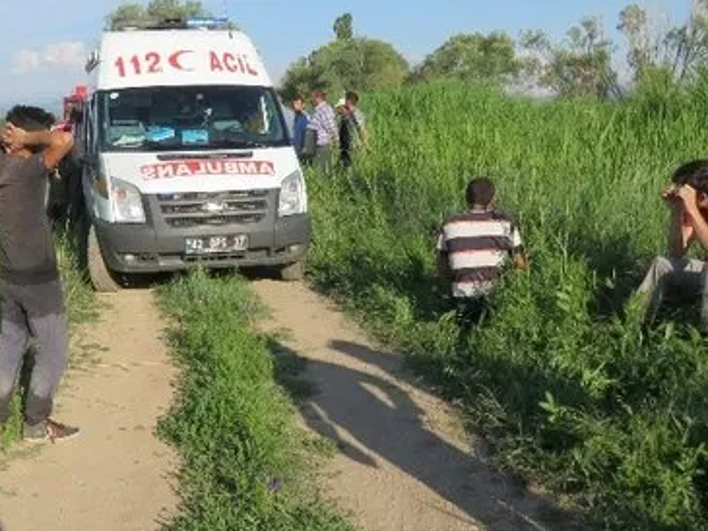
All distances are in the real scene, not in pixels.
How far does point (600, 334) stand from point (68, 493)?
313cm

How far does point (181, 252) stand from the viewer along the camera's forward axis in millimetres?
8688

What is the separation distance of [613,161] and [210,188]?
4.32 m

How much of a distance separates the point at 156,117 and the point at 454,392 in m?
5.22

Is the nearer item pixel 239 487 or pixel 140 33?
pixel 239 487

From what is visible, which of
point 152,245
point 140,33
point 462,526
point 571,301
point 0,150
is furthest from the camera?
point 140,33

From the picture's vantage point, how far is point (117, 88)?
9.77m

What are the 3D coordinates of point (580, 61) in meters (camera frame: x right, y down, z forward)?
(5.30, -4.81, 23.08)

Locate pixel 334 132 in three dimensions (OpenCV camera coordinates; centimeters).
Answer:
(-34, -223, 1618)

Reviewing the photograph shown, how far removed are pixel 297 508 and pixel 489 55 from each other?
150 feet

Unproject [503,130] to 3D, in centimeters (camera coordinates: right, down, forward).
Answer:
(199, -181, 1312)

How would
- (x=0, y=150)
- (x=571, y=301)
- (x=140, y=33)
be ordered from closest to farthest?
1. (x=0, y=150)
2. (x=571, y=301)
3. (x=140, y=33)

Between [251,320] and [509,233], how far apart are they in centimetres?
216

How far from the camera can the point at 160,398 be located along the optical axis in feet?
19.1

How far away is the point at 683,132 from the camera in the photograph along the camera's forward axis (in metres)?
11.0

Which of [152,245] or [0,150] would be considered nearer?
[0,150]

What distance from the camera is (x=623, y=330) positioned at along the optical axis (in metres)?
5.52

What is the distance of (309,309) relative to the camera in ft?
27.2

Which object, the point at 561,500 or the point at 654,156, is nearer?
the point at 561,500

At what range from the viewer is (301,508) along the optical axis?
412 centimetres

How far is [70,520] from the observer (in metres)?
4.12

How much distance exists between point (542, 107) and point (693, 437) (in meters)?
12.2

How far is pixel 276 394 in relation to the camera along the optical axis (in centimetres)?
572
